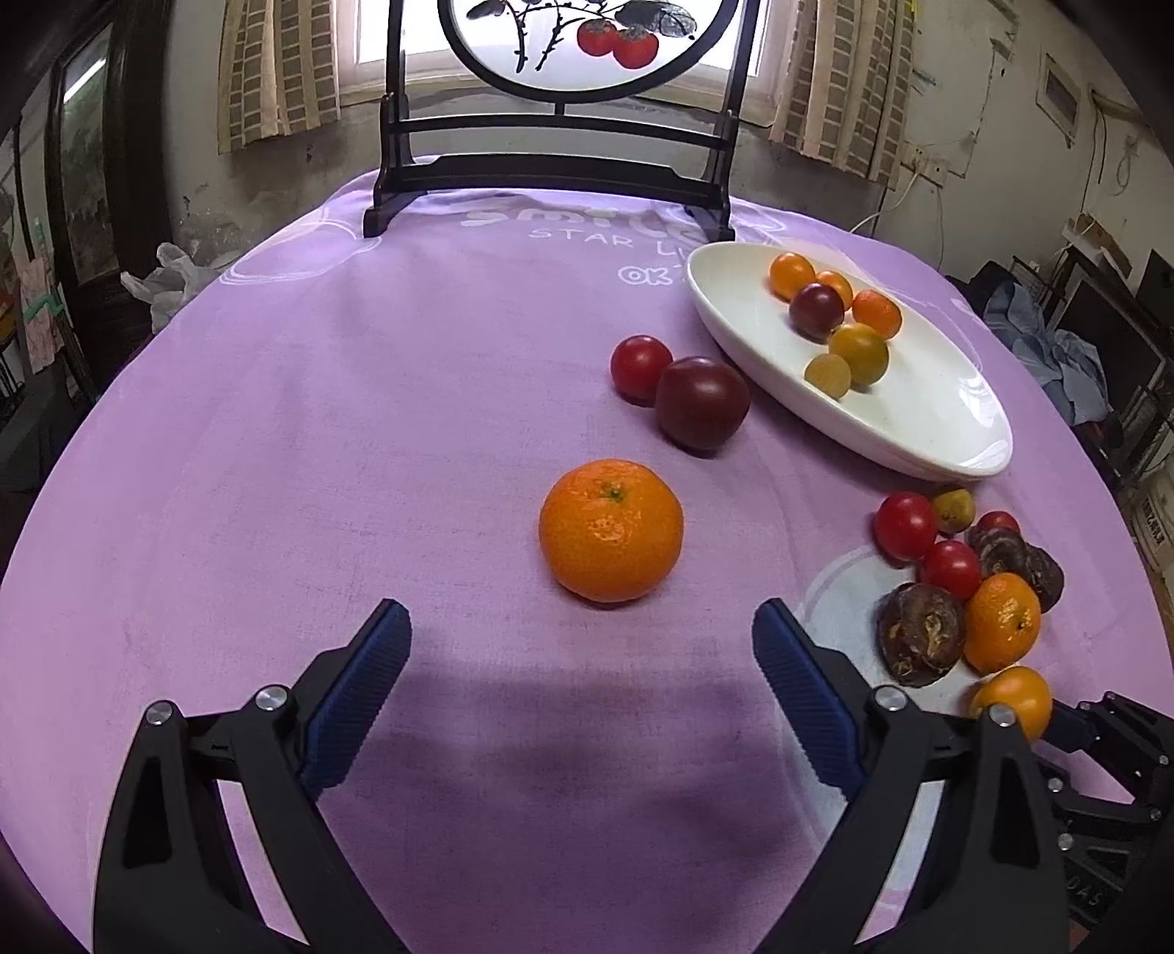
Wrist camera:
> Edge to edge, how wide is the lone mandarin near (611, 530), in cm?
4.4 centimetres
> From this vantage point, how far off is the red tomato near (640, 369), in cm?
20.1 centimetres
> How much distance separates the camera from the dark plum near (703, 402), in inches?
7.0 inches
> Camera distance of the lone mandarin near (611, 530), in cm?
12.6 centimetres
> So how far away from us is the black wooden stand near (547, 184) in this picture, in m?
0.392 metres
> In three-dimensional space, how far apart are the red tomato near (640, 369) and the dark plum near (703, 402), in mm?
38 millimetres
